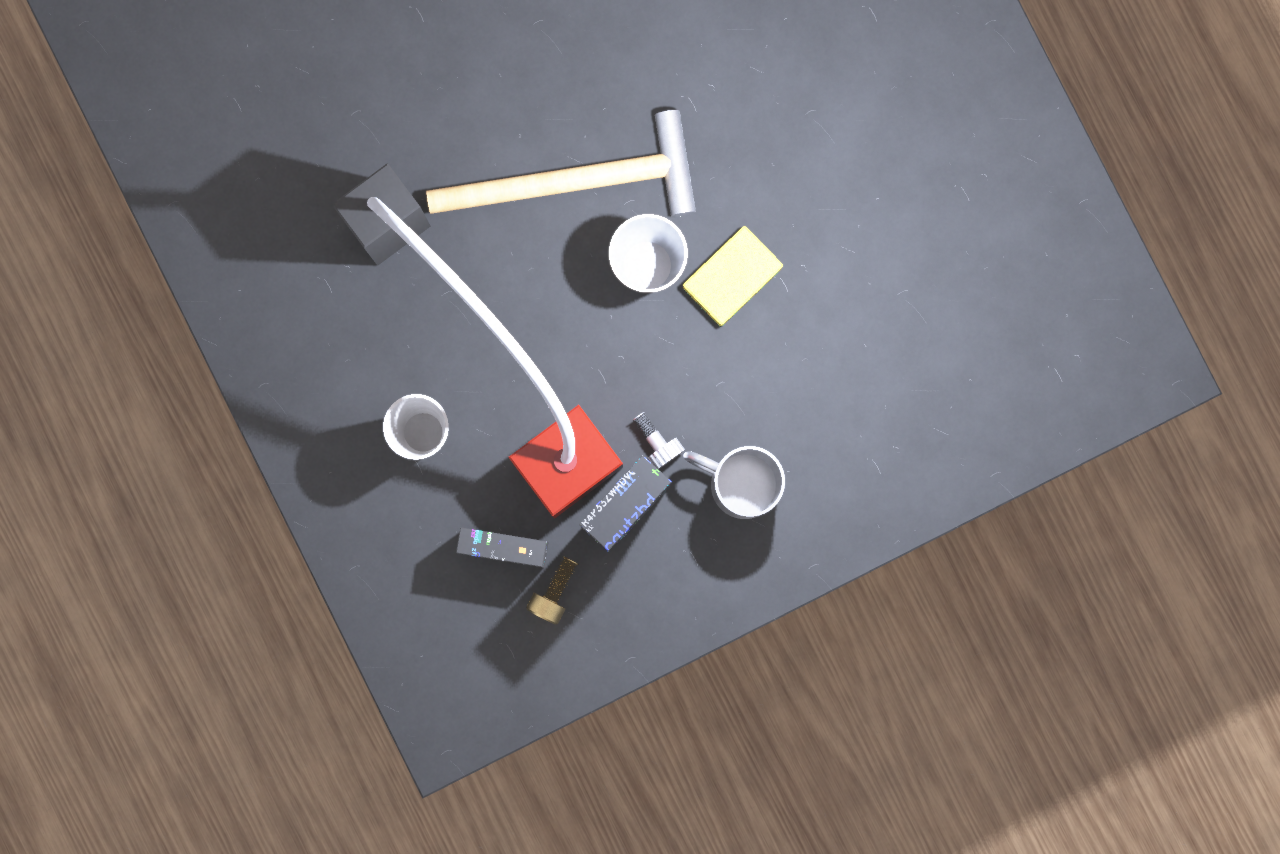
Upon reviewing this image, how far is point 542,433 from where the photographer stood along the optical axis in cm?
273.7

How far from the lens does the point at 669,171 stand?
2.824 meters

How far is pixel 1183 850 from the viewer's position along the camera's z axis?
3.560 meters

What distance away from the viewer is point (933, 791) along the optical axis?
356.2 cm

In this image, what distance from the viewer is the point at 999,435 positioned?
9.298 feet

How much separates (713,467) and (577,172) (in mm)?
354

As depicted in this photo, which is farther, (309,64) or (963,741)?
(963,741)

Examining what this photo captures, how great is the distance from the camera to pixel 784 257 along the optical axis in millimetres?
2844

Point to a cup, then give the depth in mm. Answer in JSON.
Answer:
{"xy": [648, 253], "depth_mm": 2839}

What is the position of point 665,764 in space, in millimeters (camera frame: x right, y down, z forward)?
(34, 452, 3562)

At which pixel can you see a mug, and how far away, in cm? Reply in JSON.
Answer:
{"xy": [743, 480], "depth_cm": 282.5}

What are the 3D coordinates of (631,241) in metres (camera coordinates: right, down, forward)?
(-0.009, -0.196, 2.813)

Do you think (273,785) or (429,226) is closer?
(429,226)

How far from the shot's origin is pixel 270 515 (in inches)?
140.85

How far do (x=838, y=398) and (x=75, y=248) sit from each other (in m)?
1.255

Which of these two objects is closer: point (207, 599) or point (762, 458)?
point (762, 458)

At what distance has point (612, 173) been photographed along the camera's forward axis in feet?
9.258

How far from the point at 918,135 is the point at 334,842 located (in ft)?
4.331

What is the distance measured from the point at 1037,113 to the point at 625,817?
1.196 meters
